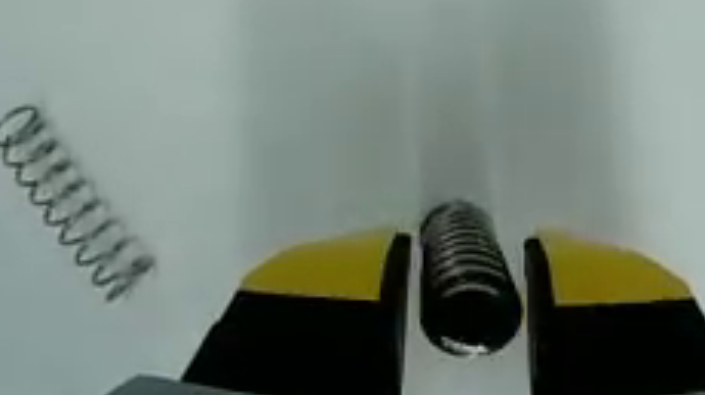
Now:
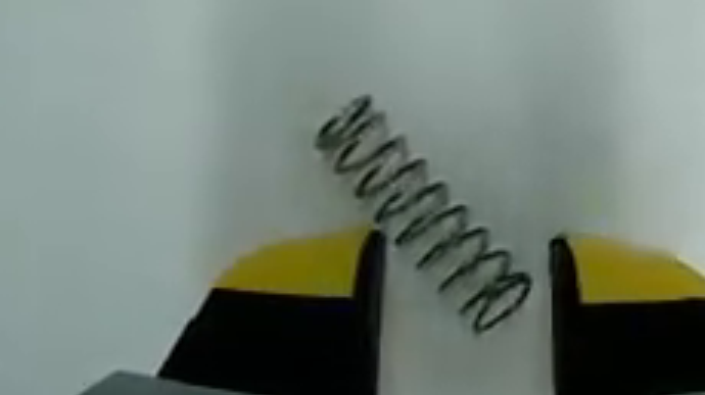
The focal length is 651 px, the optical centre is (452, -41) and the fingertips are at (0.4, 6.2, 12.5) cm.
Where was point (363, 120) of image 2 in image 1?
[34, 125]
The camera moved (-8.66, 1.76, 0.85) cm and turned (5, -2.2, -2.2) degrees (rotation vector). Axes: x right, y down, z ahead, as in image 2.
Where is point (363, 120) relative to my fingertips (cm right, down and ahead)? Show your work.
Same point in image 1: (34, 125)
Lens distortion: too large to triangulate
Estimated depth ≈ 13.2 cm
Right of the camera ≈ -1.9 cm
Down from the camera ≈ 3.4 cm
Offset = (right, down, depth) − fingertips = (-1.9, 3.4, 13.2) − (0.4, 6.2, 12.5) = (-2.3, -2.8, 0.7) cm
If I closed now, would that point be between the fingertips? no
